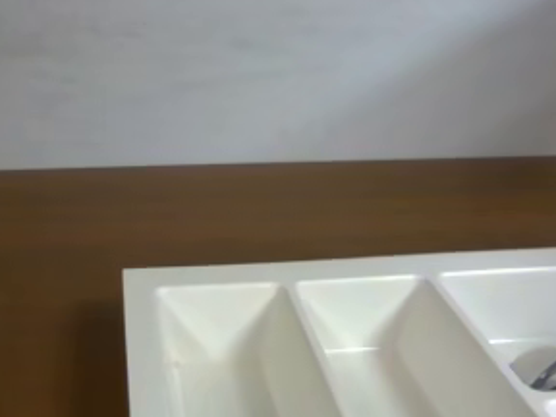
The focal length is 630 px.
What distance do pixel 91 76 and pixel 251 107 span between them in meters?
0.151

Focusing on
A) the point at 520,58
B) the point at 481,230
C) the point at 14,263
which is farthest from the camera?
the point at 520,58

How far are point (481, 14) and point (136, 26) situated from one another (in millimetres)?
307

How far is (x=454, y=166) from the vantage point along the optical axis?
2.137ft

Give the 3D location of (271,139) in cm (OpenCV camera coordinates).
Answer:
(-0.9, -6.5, 61.8)

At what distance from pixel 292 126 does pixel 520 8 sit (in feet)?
0.724

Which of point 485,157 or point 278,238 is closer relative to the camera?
point 278,238

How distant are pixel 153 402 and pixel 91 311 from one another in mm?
149

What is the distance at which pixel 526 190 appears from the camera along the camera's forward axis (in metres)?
0.615

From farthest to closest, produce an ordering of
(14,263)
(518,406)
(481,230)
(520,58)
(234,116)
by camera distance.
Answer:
(520,58)
(234,116)
(481,230)
(14,263)
(518,406)

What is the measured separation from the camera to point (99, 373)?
0.343 m

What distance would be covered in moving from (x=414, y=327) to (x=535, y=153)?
37.6 centimetres

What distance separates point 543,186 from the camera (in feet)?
2.056

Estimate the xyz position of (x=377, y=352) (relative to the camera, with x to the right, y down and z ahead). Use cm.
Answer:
(5.7, 8.5, 38.4)

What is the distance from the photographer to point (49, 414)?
31.1 centimetres

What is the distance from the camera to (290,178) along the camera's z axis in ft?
1.974

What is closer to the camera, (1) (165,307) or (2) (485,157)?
(1) (165,307)

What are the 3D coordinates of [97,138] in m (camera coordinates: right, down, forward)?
(-0.170, -0.067, 0.576)

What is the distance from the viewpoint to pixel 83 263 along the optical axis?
17.39 inches

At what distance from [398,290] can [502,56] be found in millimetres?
349

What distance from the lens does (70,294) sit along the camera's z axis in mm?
406

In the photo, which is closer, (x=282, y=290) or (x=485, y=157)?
(x=282, y=290)

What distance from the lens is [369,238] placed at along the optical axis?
20.11 inches
